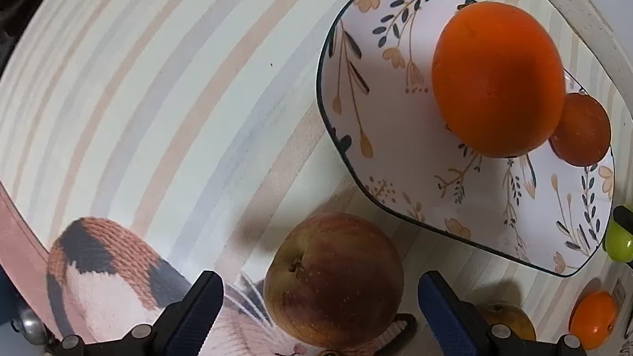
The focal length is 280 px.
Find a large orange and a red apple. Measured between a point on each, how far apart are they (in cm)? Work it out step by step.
Large orange: pixel (498, 79), depth ≈ 9.5 cm
Red apple: pixel (333, 284), depth ≈ 10.1 cm
Gap across the image ≈ 11.1 cm
Depth gap = 10.1 − 9.5 = 0.6 cm
Distance = √(gap across the image² + depth gap²) = √(11.1² + 0.6²) = 11.1 cm
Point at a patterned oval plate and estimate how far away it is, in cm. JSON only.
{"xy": [536, 210], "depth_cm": 16.3}
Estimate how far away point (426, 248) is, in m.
0.166
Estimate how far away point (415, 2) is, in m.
0.141
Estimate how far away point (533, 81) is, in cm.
8.9
